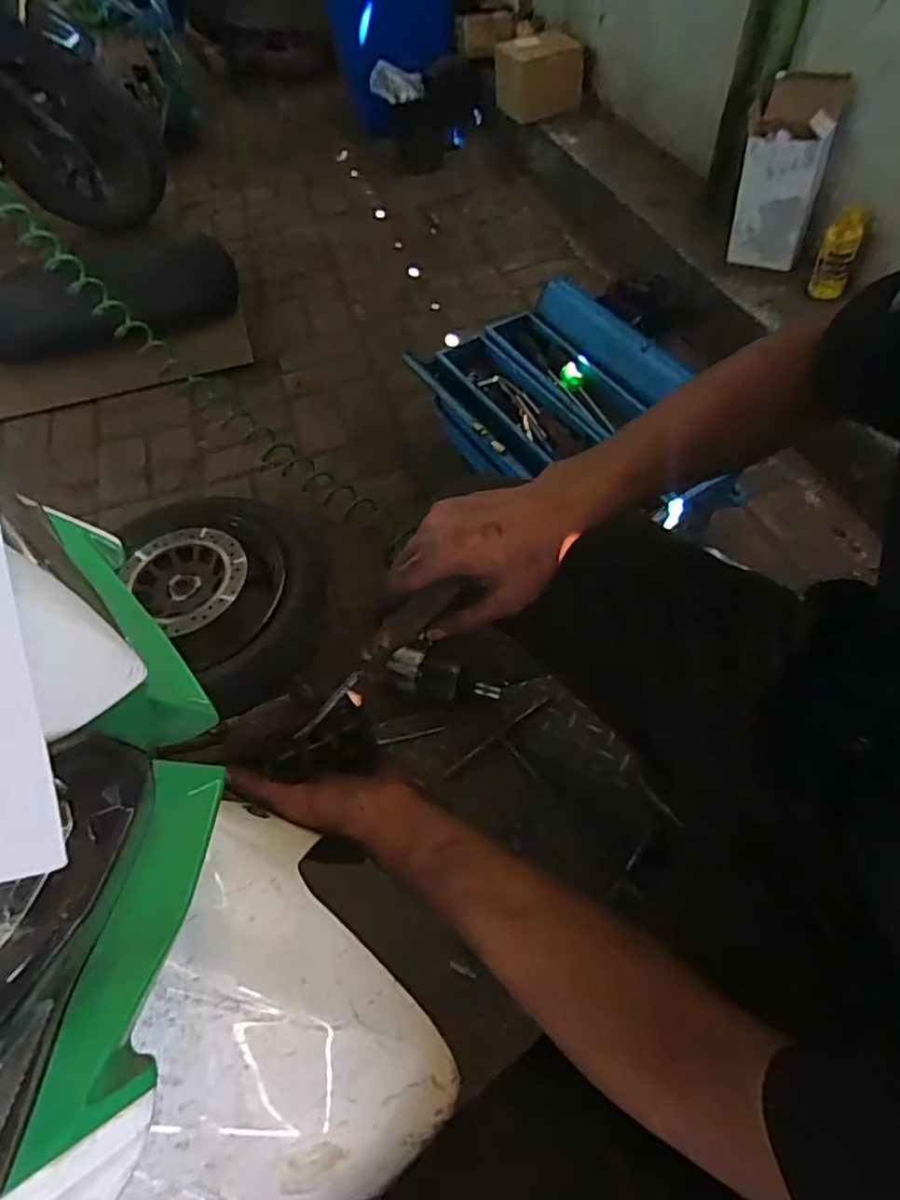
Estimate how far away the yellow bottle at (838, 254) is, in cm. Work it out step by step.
Edge pixels: (855, 206), (821, 302)
Real size ≈ 19.1 cm
Apparent size = √((855 − 821)² + (302 − 206)²) = 102 px
Focal length ≈ 610 px
Depth = focal length × real size ÷ apparent size = 610 × 19.1 ÷ 102 = 114.2 cm
